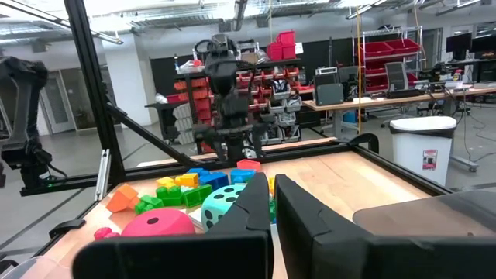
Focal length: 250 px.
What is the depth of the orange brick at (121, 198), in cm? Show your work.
Real size ≈ 7.0 cm
Edges: (111, 211), (131, 187)
Size in the image = sqrt((131 - 111)^2 + (211 - 187)^2) = 31 px
Depth = focal length * real size / size in the image = 250 * 7.0 / 31 = 56.5 cm
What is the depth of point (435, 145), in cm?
187.8
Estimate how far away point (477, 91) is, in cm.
223.4
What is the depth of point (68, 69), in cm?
495.4
